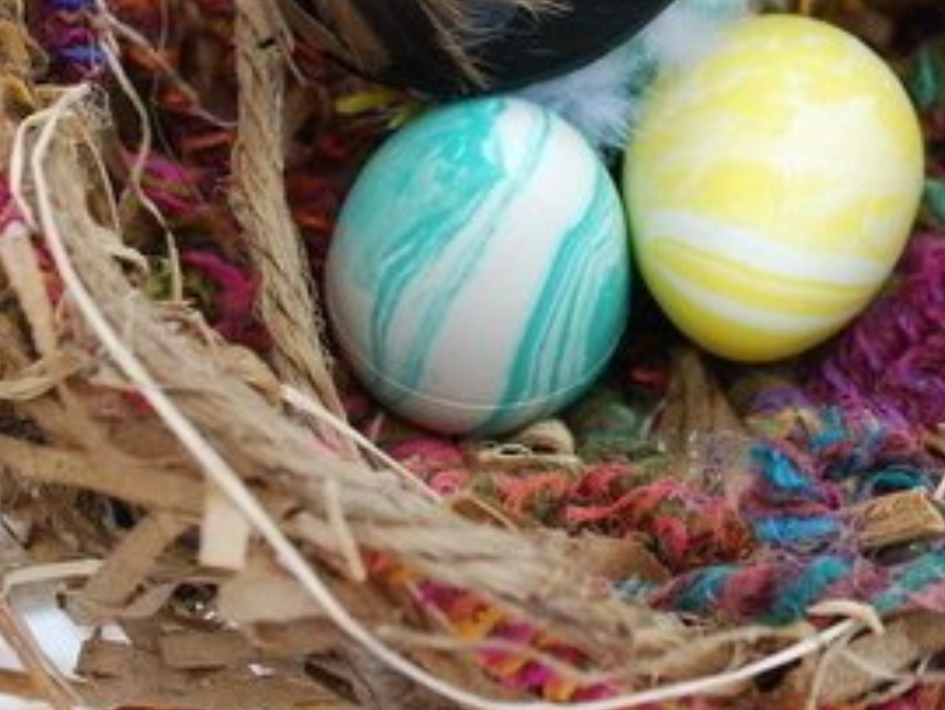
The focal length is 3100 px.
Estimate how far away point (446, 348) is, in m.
0.403
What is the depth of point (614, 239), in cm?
41.7
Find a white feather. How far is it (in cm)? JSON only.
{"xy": [687, 26], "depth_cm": 43.7}
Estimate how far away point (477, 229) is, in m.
0.401
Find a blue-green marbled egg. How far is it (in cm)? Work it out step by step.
Position in the image: (481, 267)
Opposite edges: (446, 428), (516, 103)
Size in pixels = sqrt((516 - 446)^2 + (428 - 103)^2) = 332 px
Physical size: about 4.4 cm
Distance = focal length * physical size / size in pixels = 3100 * 4.4 / 332 = 41.1 cm
